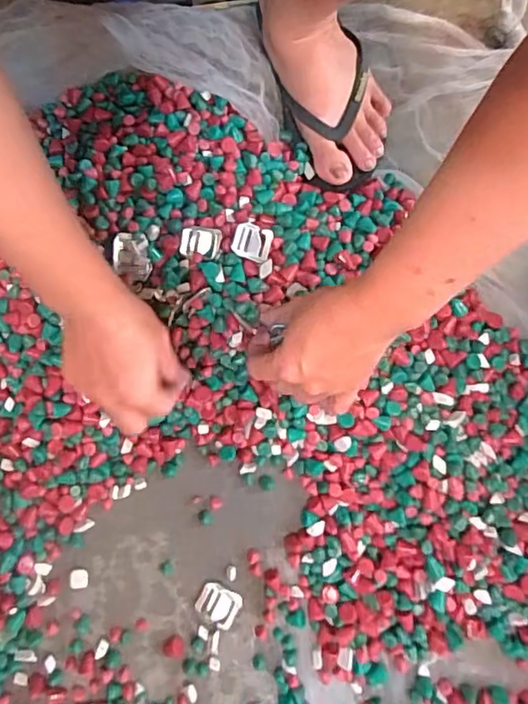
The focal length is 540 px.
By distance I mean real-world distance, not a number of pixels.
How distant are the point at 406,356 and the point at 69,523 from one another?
33.1 centimetres

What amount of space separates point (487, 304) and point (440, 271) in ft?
0.700

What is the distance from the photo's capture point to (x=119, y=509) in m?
0.509

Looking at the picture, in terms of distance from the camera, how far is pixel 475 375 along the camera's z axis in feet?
1.712

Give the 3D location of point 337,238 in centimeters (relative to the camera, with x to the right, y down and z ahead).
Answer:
(6.5, -10.5, 49.4)

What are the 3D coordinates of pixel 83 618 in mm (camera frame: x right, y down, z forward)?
(-159, 222, 508)

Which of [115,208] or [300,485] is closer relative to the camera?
[115,208]

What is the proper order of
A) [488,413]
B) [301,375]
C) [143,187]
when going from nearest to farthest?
[301,375] → [143,187] → [488,413]

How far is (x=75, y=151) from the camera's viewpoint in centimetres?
46.3

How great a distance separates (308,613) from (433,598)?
105 mm

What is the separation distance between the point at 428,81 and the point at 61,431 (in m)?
0.472

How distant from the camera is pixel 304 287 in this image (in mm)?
481

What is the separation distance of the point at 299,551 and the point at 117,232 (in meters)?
0.321

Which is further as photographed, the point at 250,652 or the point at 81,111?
the point at 250,652

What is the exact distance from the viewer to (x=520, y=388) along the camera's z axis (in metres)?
0.533

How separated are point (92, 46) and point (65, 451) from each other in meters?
0.367

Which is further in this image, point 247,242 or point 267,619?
point 267,619

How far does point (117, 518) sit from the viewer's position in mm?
509

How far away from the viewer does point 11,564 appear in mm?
483

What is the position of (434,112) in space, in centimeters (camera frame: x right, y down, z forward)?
(16.3, -23.1, 50.9)

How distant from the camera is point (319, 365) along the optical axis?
40.0cm

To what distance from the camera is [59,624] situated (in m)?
0.505

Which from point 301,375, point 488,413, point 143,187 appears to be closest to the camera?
point 301,375
